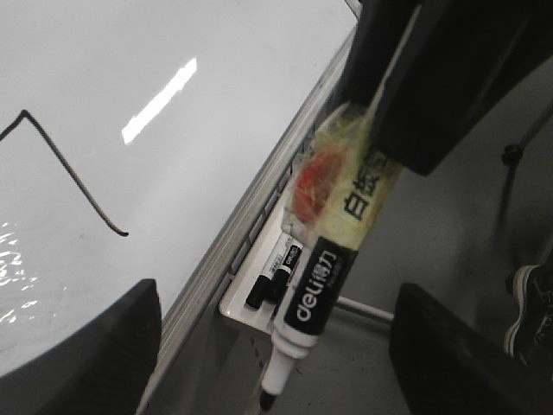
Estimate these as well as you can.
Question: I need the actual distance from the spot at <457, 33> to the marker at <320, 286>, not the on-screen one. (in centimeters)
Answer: They're about 8.1 centimetres apart.

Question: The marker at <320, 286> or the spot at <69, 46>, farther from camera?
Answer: The more distant is the spot at <69, 46>.

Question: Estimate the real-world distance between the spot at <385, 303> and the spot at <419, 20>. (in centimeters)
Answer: ~118.1 centimetres

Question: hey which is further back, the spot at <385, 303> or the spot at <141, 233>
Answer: The spot at <385, 303> is deeper.

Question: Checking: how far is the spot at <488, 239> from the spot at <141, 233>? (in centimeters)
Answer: Best guess: 130.2 centimetres.

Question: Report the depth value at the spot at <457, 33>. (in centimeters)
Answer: Maybe 11.0 centimetres.

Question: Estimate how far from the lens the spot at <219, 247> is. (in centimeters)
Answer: The depth is 29.0 centimetres.

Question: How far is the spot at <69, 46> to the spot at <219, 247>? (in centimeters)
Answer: Around 15.3 centimetres.

